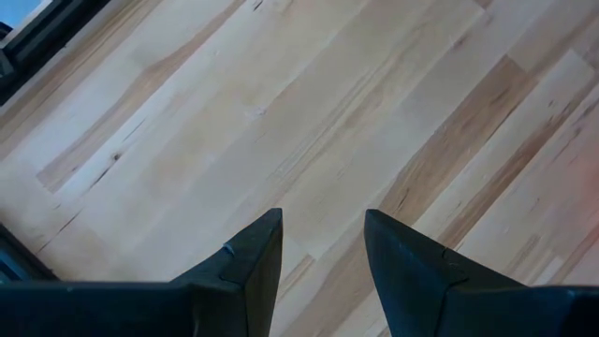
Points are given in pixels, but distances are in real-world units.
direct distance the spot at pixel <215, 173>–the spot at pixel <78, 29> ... 0.193 m.
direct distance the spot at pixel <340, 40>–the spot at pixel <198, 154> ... 0.176 m.
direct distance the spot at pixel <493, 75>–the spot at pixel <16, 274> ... 0.482 m.
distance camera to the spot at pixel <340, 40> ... 0.296 m.
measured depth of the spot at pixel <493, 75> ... 0.298 m.
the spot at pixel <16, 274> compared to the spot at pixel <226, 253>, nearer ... The spot at pixel <226, 253>.
